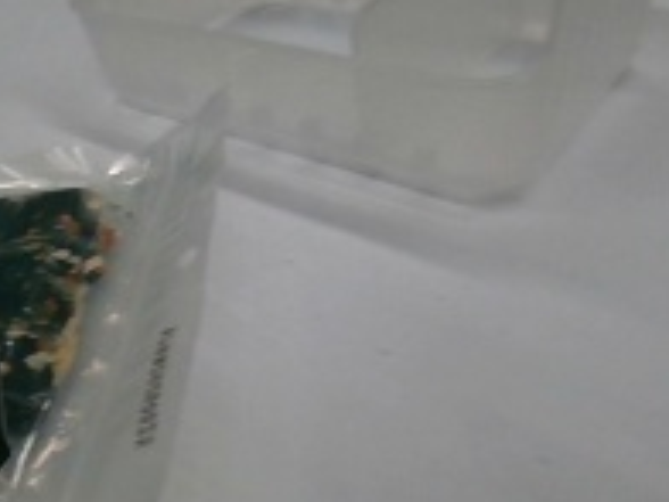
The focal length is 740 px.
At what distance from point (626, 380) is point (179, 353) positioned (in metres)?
0.127

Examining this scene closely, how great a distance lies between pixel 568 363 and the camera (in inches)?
8.15

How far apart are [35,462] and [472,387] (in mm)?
123

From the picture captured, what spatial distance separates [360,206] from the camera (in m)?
0.272

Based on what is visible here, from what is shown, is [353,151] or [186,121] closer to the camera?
[353,151]

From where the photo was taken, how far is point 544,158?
26.7 centimetres

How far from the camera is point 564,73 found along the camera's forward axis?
24.4 cm

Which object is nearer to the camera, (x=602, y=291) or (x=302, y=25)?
(x=602, y=291)

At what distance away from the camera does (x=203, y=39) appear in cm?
29.2

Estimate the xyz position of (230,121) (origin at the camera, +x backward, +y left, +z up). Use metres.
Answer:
(-0.315, 0.045, 0.055)

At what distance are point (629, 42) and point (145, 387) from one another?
22.9 cm

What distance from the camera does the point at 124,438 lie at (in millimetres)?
203

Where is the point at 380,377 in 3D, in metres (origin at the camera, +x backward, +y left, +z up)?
(-0.210, -0.013, -0.036)

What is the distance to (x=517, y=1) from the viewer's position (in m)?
0.343

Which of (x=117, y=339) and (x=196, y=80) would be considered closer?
(x=117, y=339)

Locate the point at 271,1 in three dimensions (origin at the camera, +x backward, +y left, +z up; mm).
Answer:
(-428, 37, 141)

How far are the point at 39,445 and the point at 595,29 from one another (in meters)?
0.219

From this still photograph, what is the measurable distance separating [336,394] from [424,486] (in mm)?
38

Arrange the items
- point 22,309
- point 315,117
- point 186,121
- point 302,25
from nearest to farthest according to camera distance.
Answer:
1. point 22,309
2. point 315,117
3. point 186,121
4. point 302,25

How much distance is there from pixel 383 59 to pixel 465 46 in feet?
0.213

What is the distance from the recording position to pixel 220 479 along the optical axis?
0.189 metres

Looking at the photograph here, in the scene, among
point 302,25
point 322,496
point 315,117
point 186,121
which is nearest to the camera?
point 322,496

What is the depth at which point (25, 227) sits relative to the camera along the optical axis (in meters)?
0.258
